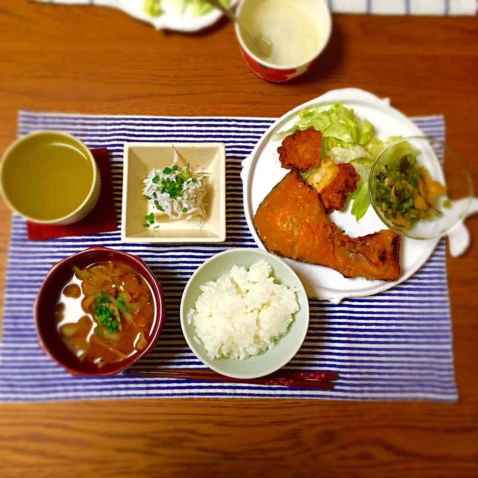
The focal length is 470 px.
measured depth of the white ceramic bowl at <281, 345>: 0.453m
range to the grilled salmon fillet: 0.454m
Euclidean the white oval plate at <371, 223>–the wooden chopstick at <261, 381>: 0.194m
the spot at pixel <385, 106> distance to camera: 0.482m
